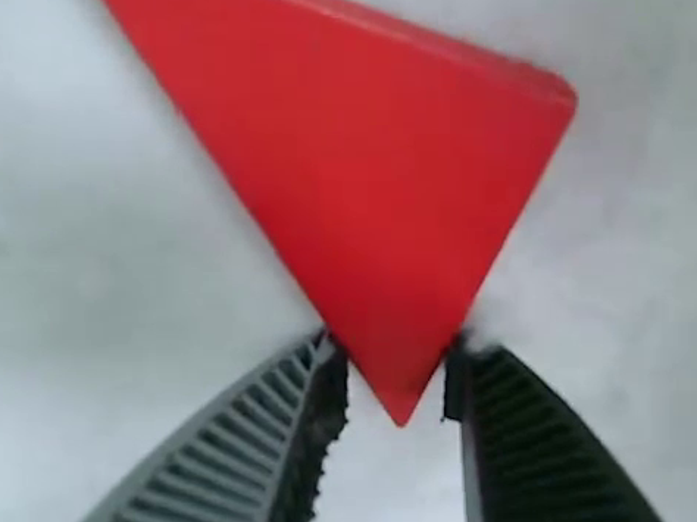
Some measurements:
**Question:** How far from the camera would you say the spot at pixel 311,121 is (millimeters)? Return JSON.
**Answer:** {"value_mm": 92}

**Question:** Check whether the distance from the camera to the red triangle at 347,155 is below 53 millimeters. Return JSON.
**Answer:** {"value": false}

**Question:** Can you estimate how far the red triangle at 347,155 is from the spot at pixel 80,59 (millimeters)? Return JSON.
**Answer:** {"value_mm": 39}

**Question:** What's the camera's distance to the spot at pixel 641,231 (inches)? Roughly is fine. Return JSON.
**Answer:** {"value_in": 4}

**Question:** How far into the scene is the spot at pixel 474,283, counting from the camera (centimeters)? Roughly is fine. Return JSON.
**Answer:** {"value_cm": 11}

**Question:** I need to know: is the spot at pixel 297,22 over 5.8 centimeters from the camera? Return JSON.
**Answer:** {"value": true}

